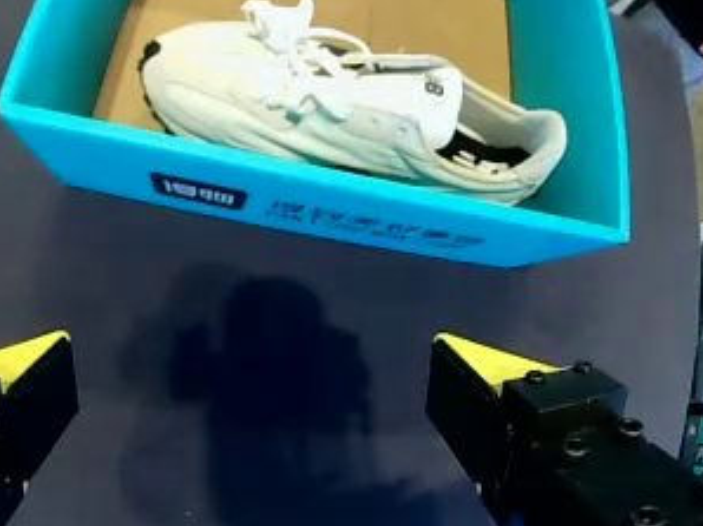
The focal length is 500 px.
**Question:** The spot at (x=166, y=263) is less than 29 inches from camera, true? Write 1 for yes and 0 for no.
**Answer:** 1

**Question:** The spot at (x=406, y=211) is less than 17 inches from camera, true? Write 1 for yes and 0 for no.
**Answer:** 1

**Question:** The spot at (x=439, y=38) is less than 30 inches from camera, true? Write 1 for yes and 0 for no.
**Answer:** 1

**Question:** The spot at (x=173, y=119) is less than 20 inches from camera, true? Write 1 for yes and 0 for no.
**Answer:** 1

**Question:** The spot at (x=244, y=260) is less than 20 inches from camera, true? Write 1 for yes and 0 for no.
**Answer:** 1

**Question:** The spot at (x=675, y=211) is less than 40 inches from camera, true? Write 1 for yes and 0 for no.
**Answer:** 1

